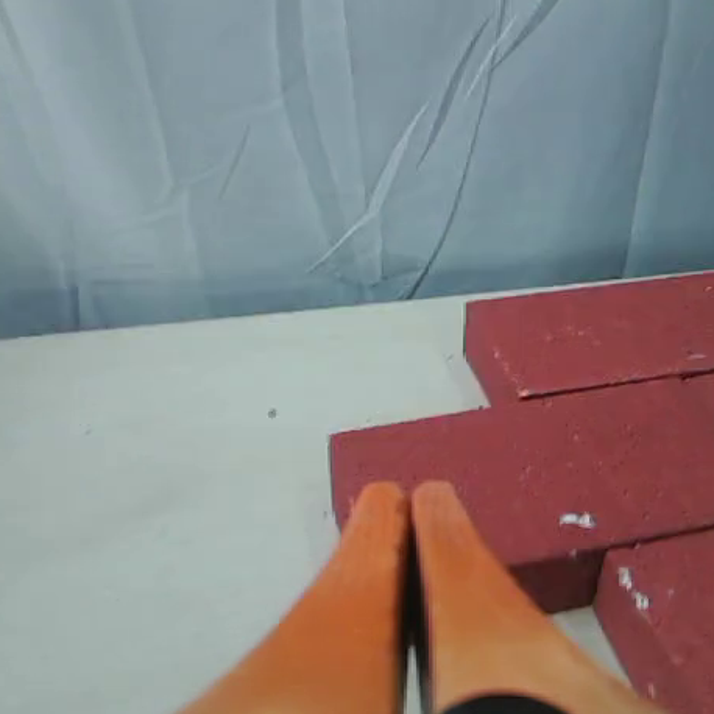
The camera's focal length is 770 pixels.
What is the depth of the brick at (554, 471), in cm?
46.4
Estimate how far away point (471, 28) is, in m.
0.585
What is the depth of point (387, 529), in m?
0.099
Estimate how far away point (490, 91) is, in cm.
61.4
